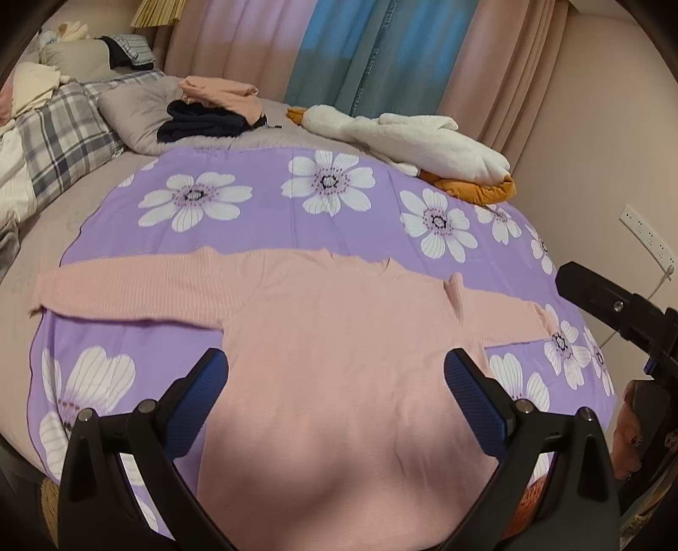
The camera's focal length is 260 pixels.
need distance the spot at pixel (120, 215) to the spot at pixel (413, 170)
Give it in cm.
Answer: 77.1 centimeters
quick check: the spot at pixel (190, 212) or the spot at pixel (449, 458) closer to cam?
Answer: the spot at pixel (449, 458)
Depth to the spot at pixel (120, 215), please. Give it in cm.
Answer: 35.2 centimeters
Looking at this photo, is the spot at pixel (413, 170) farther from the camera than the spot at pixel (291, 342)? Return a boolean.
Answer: true
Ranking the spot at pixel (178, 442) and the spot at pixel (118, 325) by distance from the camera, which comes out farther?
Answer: the spot at pixel (118, 325)
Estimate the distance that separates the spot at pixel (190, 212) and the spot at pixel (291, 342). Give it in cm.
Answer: 32.2 centimeters
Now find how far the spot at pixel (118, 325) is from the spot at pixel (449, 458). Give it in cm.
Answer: 41.7 centimeters
